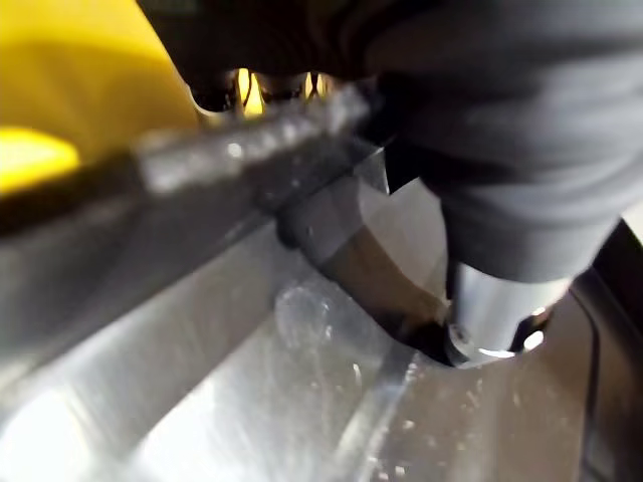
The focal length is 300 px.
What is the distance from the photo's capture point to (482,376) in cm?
12.1

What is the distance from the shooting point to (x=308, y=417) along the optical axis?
0.085 meters

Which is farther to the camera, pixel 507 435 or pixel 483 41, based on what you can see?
pixel 507 435

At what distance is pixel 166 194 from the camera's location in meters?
0.064

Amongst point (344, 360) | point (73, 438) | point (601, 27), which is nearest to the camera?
point (601, 27)

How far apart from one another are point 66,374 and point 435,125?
86mm

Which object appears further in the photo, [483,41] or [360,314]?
[360,314]

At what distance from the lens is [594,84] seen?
0.038 m

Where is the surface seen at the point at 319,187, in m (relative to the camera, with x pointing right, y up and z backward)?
(-0.003, 0.019, -0.093)

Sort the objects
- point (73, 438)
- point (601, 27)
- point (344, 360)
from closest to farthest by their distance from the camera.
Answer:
point (601, 27) → point (73, 438) → point (344, 360)

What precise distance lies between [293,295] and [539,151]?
73 millimetres

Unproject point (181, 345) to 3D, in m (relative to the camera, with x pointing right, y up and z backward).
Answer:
(-0.036, -0.023, -0.074)

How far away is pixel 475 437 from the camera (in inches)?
4.29

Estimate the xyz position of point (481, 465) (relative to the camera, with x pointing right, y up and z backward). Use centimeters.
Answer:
(5.2, -7.4, -10.5)

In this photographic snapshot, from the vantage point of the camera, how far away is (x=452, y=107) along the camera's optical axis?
0.157ft

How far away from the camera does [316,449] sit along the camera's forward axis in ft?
0.270

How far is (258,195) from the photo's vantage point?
7.1cm

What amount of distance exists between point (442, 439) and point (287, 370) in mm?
59

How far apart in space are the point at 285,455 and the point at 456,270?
63 millimetres

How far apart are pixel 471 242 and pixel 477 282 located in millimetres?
12

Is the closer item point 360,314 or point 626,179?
point 626,179

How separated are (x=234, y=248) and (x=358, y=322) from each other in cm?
4.8

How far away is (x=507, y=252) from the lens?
0.061m
